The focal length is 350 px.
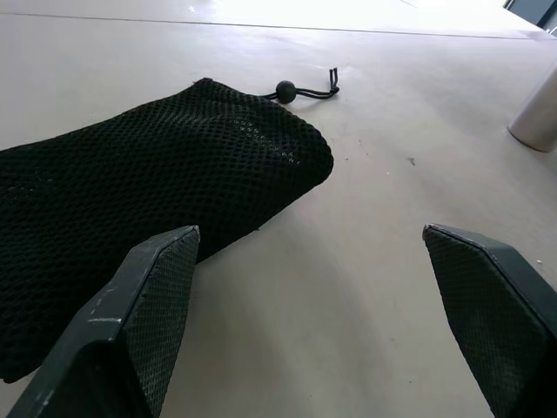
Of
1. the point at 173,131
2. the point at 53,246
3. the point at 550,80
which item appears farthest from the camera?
the point at 550,80

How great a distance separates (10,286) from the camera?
0.347ft

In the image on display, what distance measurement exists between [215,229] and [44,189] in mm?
76

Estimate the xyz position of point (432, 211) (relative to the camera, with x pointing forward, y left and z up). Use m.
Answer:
(0.217, -0.097, 0.000)

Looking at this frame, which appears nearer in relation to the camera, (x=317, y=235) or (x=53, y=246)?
(x=53, y=246)

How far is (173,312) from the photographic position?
7.9 centimetres

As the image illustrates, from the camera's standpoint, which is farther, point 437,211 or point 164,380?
point 437,211

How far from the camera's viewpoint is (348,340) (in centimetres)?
14.4

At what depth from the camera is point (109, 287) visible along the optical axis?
0.065 m

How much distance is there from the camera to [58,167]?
15.1 centimetres

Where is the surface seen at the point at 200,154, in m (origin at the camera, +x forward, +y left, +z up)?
(0.154, 0.035, 0.025)

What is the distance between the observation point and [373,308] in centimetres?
15.5

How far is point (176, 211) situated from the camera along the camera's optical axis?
0.131 m

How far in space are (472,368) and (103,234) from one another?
122 mm

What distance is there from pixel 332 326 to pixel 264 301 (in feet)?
0.101

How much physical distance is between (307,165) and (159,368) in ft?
0.353

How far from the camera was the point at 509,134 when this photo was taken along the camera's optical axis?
0.333m

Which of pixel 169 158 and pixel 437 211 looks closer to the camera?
pixel 169 158

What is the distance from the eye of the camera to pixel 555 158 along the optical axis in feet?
1.064

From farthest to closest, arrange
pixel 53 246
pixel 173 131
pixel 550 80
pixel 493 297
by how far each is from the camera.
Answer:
1. pixel 550 80
2. pixel 173 131
3. pixel 53 246
4. pixel 493 297

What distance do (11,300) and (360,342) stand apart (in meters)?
0.126

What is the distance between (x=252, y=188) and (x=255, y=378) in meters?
0.072

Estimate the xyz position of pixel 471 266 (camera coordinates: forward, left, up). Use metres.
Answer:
(0.078, -0.044, -0.013)
